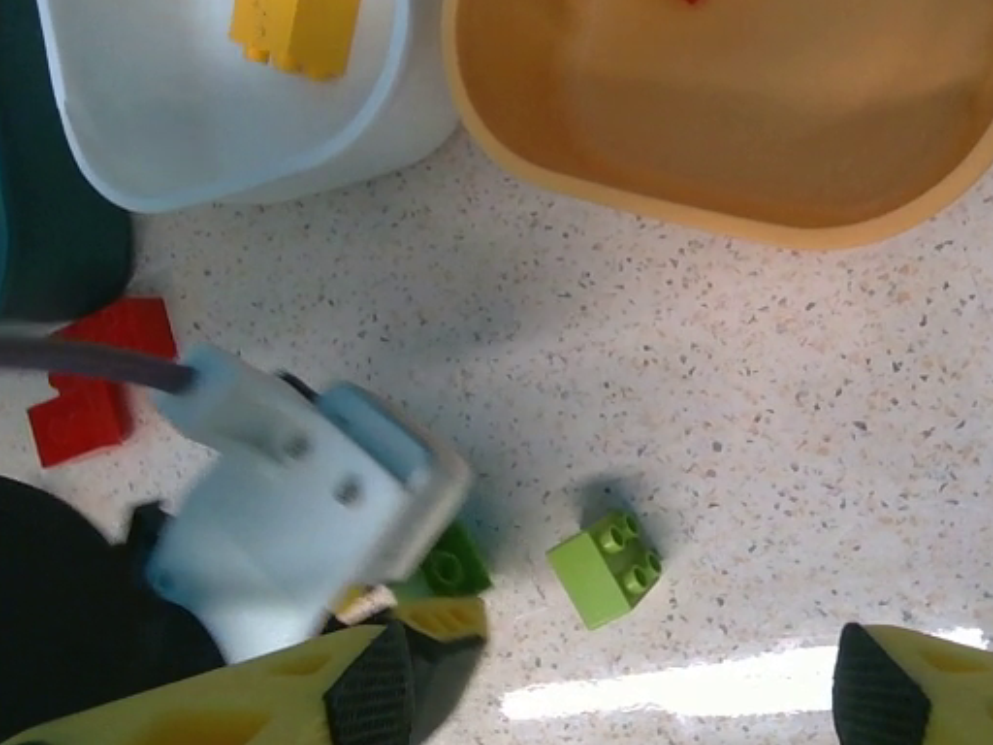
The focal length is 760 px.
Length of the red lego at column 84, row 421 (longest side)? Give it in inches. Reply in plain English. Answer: The actual length of the red lego at column 84, row 421 is close to 1.8 inches.
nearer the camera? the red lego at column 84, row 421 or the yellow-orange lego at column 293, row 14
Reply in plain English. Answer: Comparing the red lego at column 84, row 421 and the yellow-orange lego at column 293, row 14, the smaller distance from the camera belongs to the yellow-orange lego.
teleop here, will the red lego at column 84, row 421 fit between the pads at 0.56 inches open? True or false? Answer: false
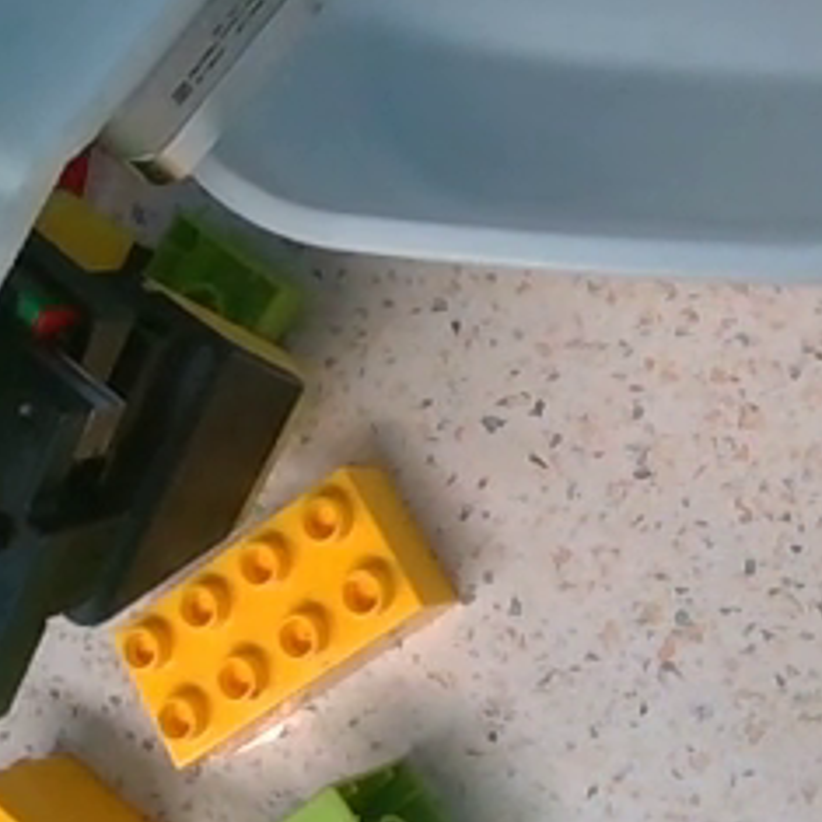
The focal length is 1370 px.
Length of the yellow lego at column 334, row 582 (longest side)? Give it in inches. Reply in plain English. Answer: The actual length of the yellow lego at column 334, row 582 is close to 2.6 inches.
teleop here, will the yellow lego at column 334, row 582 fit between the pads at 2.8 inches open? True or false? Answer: true
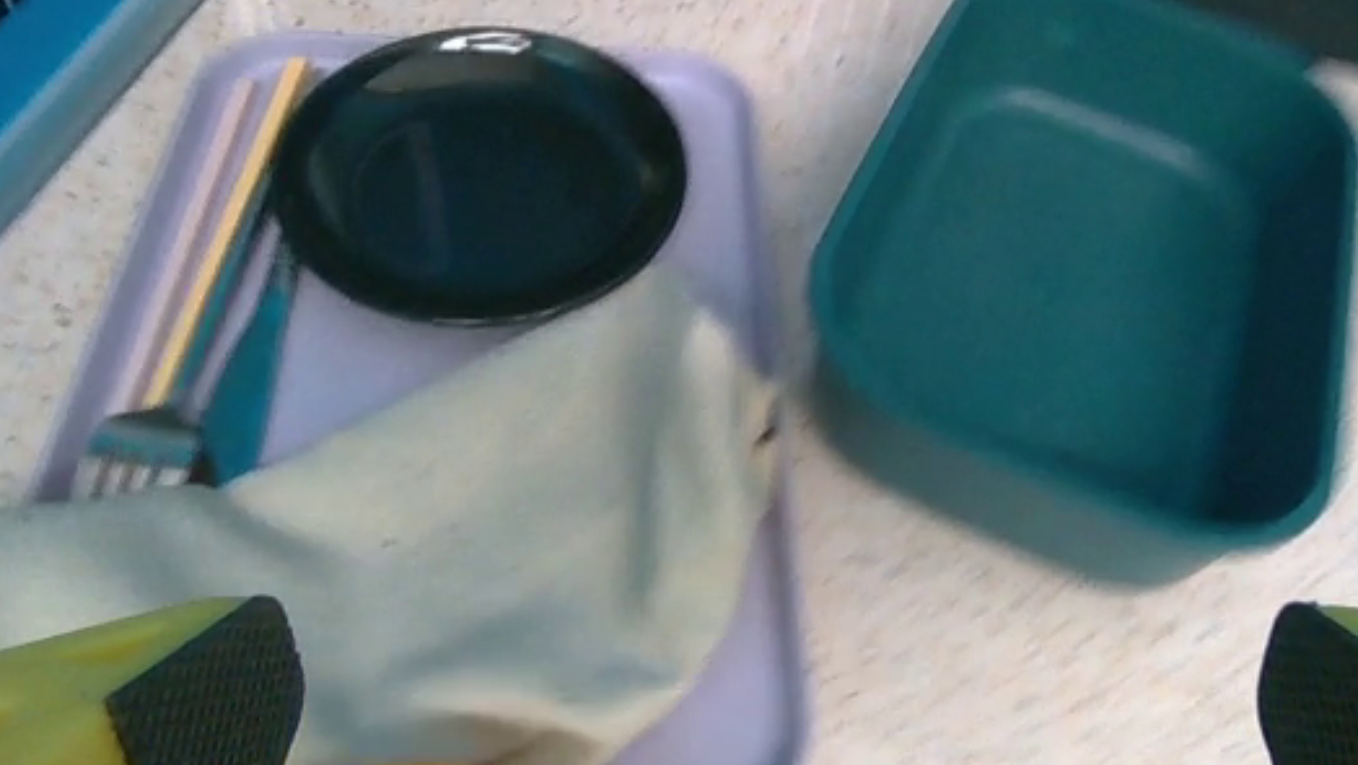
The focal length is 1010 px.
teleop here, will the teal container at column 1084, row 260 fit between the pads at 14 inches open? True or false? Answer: true
